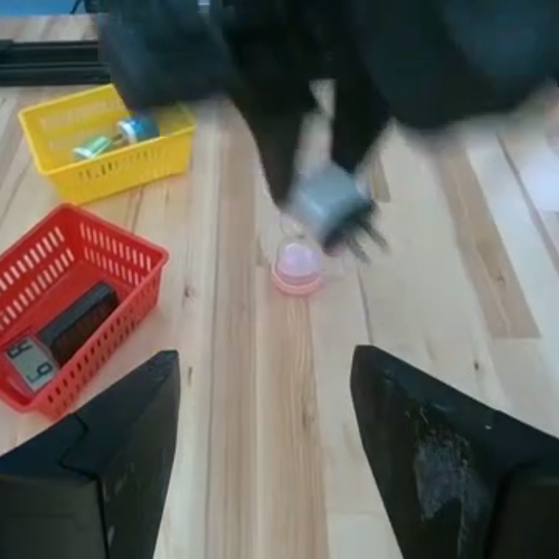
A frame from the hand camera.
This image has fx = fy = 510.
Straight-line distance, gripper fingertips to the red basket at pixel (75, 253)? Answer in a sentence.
The gap is 0.362 meters.

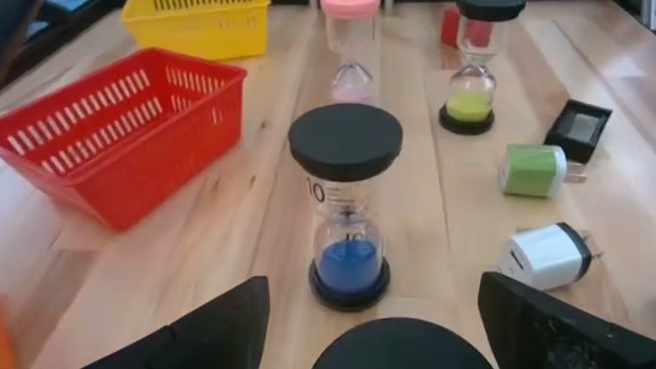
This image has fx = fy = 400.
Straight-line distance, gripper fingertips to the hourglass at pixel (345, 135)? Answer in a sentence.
The gap is 0.073 meters.

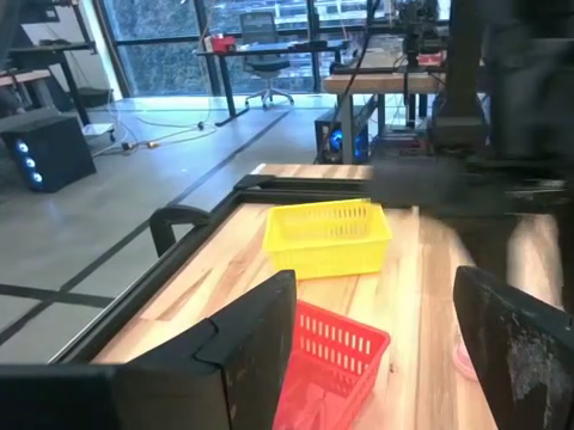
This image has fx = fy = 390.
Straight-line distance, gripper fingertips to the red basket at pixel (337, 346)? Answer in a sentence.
The gap is 0.260 meters.

